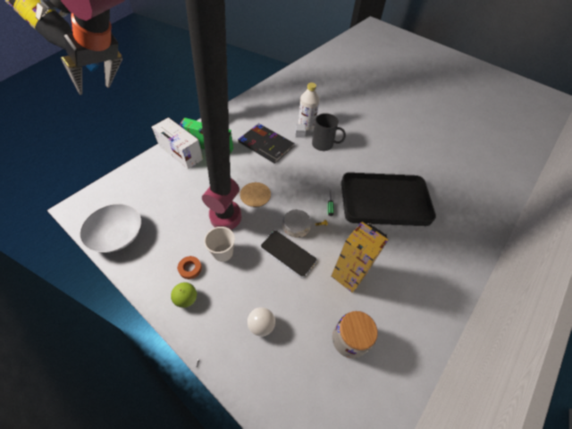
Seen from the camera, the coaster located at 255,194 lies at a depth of 995 millimetres.
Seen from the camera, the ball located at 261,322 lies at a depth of 707 millimetres.
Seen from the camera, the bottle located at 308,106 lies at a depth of 1104 millimetres.
